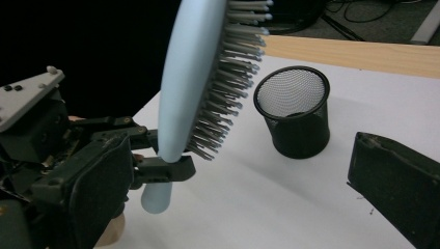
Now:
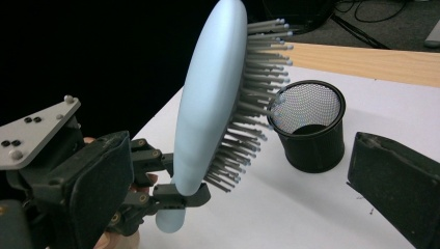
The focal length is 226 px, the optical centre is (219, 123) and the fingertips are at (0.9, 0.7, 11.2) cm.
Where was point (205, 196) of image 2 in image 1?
[190, 169]
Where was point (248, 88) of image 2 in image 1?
[226, 56]
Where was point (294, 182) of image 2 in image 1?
[279, 167]
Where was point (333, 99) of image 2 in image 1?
[318, 84]
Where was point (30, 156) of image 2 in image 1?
[9, 121]
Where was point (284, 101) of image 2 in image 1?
[271, 85]
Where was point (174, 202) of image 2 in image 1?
[159, 175]
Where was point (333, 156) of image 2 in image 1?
[318, 141]
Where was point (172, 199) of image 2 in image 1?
[157, 172]
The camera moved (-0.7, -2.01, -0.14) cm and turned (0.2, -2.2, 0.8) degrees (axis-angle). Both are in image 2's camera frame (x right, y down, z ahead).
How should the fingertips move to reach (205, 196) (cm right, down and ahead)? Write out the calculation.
Same point in image 1: (190, 169)
Lens distortion: small
Without the rotation = (190, 169) rotated by (-0.2, 2.2, -0.8) degrees = (199, 170)
Disparity in y = 170 - 196 = -26 px
Pixels from centre = 170 - 123 = 47 px
Depth = (focal length * move down - pixels from centre * move ahead) / disparity = (226 * (-2.01) - 47 * (-0.14)) / (-26) = (-454.26 - (-6.58)) / (-26) = -447.68 / (-26) = 17.2 cm
Right of the camera = (x - centre x) * depth / focal length = (205 - 219) * 17.2 / 226 = -1.1 cm
Down from the camera = (y - centre y) * depth / focal length = (196 - 123) * 17.2 / 226 = 5.6 cm
Offset = (right, down, depth) - fingertips = (-1.1, 5.6, 17.2) - (0.9, 0.7, 11.2) = (-2.0, 4.9, 6.0) cm
Between the fingers? no
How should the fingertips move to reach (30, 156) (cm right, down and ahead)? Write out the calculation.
Same point in image 1: (9, 121)
Lens distortion: small
Without the rotation = (9, 121) rotated by (-0.2, 2.2, -0.8) degrees = (25, 125)
Disparity in y = 125 - 156 = -31 px
Pixels from centre = 125 - 123 = 2 px
Depth = (focal length * move down - pixels from centre * move ahead) / disparity = (226 * (-2.01) - 2 * (-0.14)) / (-31) = (-454.26 - (-0.28)) / (-31) = -453.98 / (-31) = 14.6 cm
Right of the camera = (x - centre x) * depth / focal length = (30 - 219) * 14.6 / 226 = -12.2 cm
Down from the camera = (y - centre y) * depth / focal length = (156 - 123) * 14.6 / 226 = 2.1 cm
Offset = (right, down, depth) - fingertips = (-12.2, 2.1, 14.6) - (0.9, 0.7, 11.2) = (-13.1, 1.4, 3.4) cm
Between the fingers? no
